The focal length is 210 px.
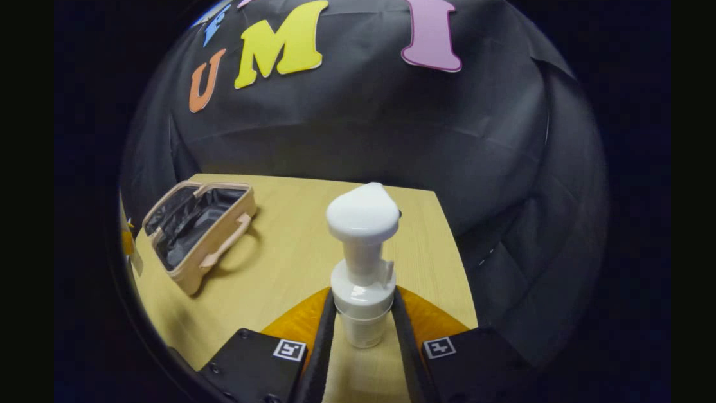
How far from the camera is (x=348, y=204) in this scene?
9.4 cm

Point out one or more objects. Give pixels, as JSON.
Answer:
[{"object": "open suitcase", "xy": [198, 236]}]

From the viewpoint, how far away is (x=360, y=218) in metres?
0.087

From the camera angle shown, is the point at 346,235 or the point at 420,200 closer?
the point at 346,235

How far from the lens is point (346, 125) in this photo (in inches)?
22.60

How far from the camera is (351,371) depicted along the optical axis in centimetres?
17.5

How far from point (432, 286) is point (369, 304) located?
257 millimetres

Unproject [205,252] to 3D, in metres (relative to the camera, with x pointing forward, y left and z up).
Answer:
(0.300, 0.281, -0.098)

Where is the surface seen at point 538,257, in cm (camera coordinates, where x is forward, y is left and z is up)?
(53.7, -66.7, -21.3)

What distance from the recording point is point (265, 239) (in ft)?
1.349

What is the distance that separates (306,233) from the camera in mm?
433

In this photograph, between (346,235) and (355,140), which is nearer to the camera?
(346,235)

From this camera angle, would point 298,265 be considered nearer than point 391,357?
No

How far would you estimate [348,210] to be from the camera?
0.298ft

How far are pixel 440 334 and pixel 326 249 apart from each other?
1.108 feet

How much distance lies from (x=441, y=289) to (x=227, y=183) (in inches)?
22.10

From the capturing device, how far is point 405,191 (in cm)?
62.4

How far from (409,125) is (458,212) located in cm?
38.8
